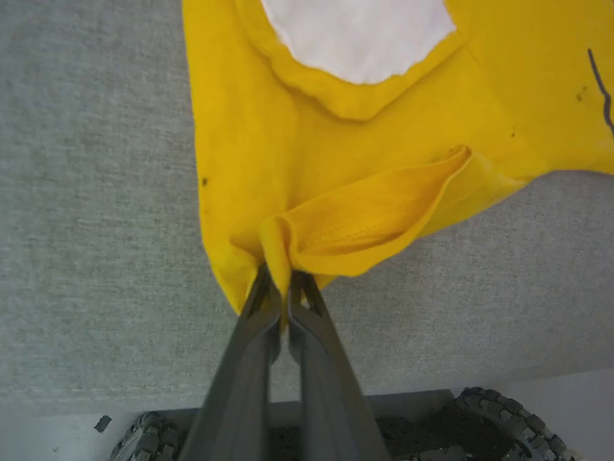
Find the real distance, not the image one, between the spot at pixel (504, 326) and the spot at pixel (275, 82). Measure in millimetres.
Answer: 157 millimetres.
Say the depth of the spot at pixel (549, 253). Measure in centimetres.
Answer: 16.1 centimetres.
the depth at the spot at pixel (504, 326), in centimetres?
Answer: 16.0 centimetres.
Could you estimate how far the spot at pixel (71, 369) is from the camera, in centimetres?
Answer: 10.4 centimetres.
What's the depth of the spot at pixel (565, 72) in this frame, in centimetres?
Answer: 14.7 centimetres.
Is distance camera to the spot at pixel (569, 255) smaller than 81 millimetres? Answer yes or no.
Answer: No.
